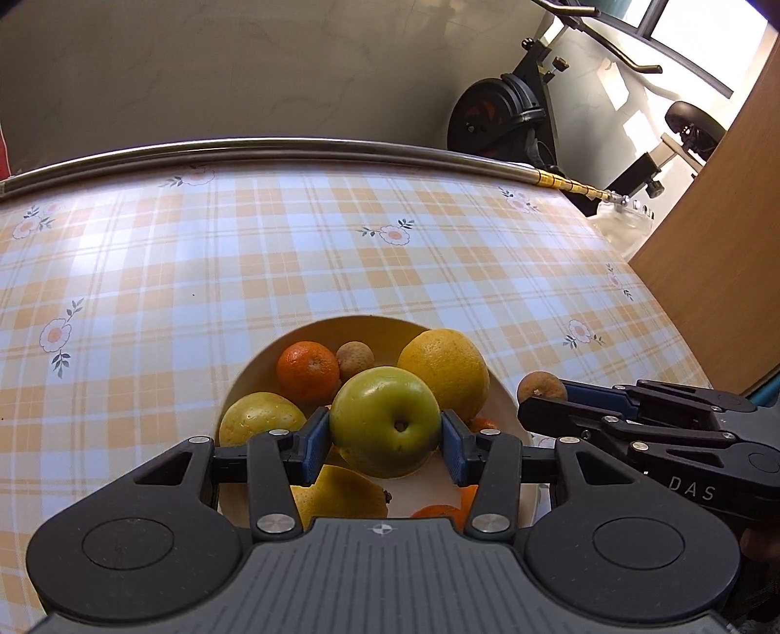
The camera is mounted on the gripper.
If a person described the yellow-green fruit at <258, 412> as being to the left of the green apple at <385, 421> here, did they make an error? no
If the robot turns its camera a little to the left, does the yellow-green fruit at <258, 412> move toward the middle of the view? yes
